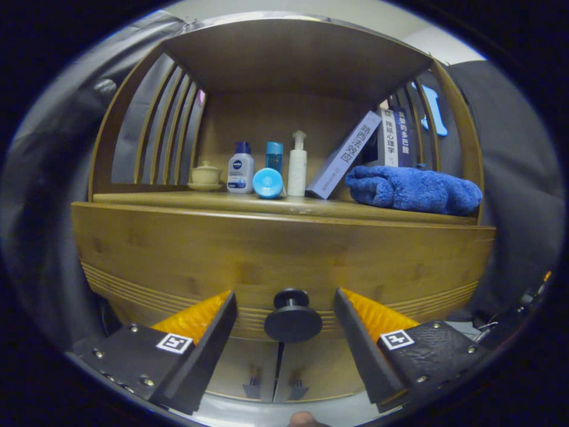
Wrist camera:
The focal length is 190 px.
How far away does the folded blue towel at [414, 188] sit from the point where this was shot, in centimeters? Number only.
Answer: 17.2
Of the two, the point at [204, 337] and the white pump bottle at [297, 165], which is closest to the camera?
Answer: point at [204, 337]
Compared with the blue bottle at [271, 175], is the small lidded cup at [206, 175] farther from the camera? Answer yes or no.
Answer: yes
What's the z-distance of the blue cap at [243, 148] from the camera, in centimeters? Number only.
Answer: 41.0
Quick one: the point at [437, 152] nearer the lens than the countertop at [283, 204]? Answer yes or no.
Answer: no
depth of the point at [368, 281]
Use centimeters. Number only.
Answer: 14.6
